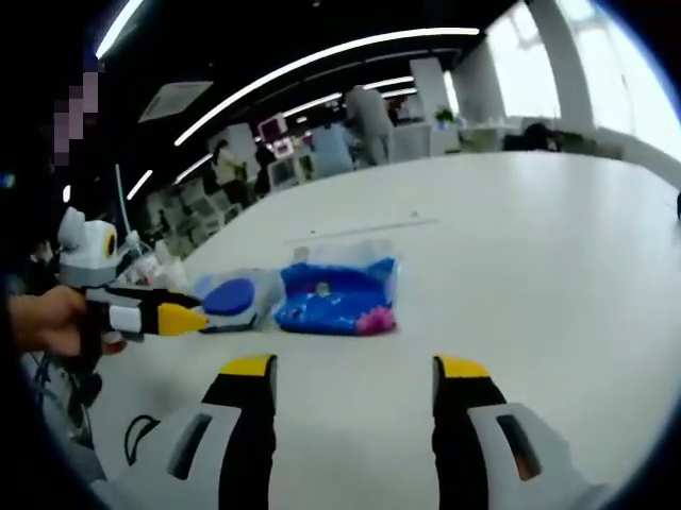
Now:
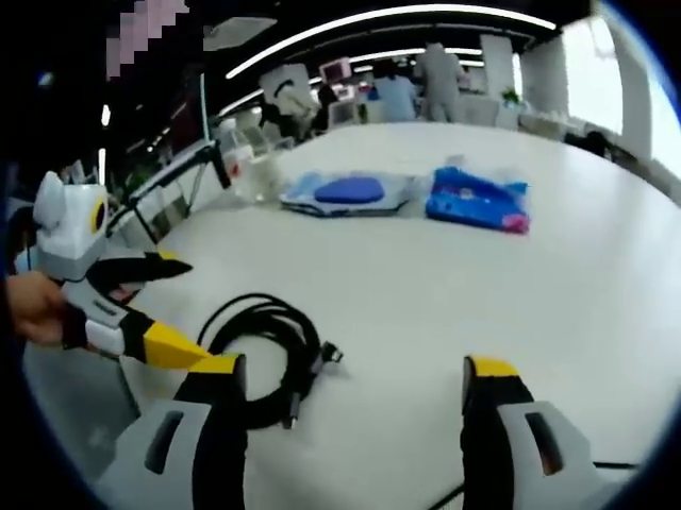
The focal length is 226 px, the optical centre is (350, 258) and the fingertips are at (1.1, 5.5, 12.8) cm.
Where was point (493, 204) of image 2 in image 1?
[353, 299]
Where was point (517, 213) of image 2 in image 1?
[381, 304]
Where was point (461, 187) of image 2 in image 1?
[317, 282]
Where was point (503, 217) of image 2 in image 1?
[361, 316]
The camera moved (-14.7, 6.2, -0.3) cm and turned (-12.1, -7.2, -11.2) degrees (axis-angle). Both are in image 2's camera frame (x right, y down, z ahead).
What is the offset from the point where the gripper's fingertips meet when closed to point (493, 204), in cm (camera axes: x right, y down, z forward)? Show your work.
Same point in image 1: (353, 299)
Lens distortion: too large to triangulate
Depth by eye ≈ 23.2 cm
Right of the camera ≈ 17.5 cm
Down from the camera ≈ -6.7 cm
From the fingertips = (right, down, depth) − fingertips = (17.5, -6.7, 23.2) − (1.1, 5.5, 12.8) = (16.4, -12.2, 10.4) cm
Is that point where the fingertips would close? no
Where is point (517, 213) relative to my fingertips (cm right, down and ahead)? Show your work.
Same point in image 1: (381, 304)
Lens distortion: too large to triangulate
Depth by eye ≈ 21.0 cm
Right of the camera ≈ 19.8 cm
Down from the camera ≈ -5.5 cm
From the fingertips = (right, down, depth) − fingertips = (19.8, -5.5, 21.0) − (1.1, 5.5, 12.8) = (18.7, -11.0, 8.2) cm
Is that point where the fingertips would close? no
